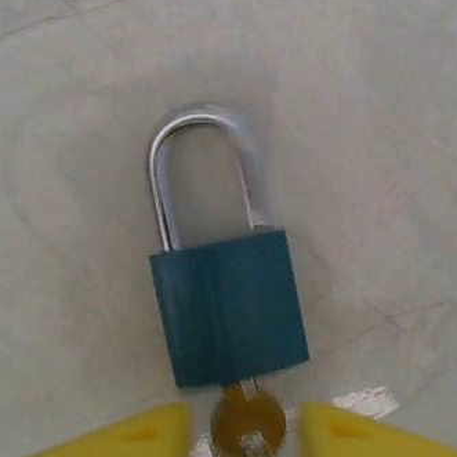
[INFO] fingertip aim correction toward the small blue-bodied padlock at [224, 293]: left 0.1 inches, then up 0.8 inches
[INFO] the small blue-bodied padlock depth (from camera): 3.8 inches
